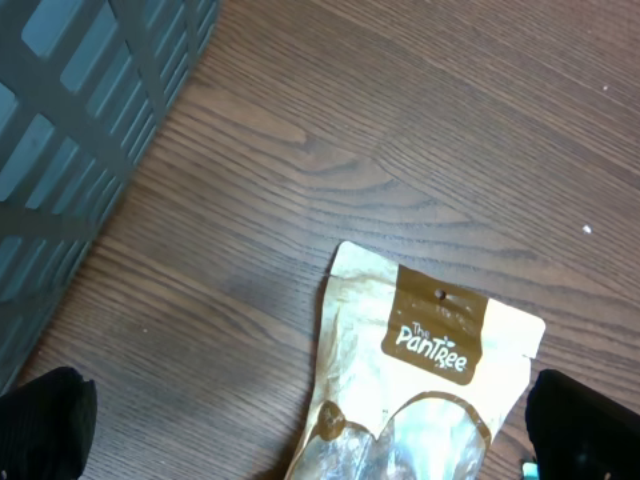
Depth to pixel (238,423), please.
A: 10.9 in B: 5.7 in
A
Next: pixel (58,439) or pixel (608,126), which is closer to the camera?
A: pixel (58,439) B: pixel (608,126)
A
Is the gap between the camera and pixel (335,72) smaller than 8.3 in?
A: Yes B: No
B
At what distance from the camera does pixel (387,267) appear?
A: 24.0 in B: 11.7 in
B
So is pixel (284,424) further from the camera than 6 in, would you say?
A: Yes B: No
A
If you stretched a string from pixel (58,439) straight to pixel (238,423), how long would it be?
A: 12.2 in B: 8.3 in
B
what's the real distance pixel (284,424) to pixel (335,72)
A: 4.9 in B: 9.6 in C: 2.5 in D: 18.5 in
B
